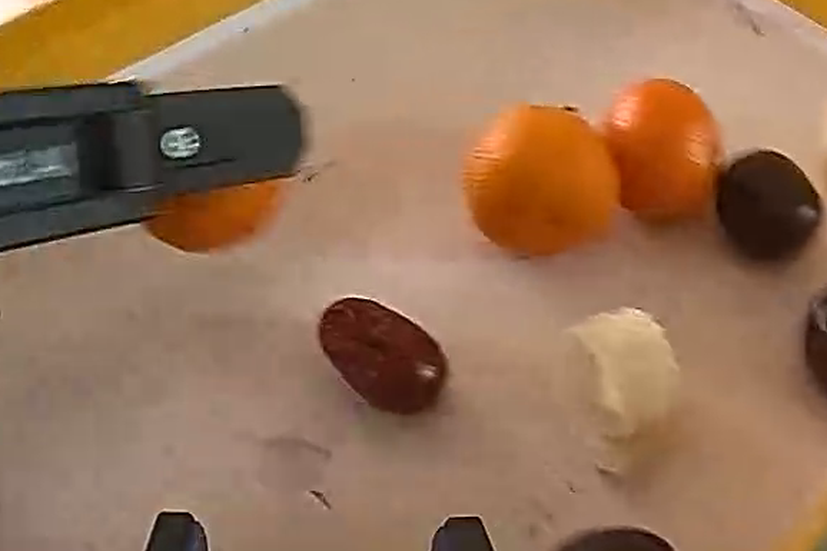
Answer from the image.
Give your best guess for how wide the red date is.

Around 1.9cm

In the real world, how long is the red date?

Around 3.2cm

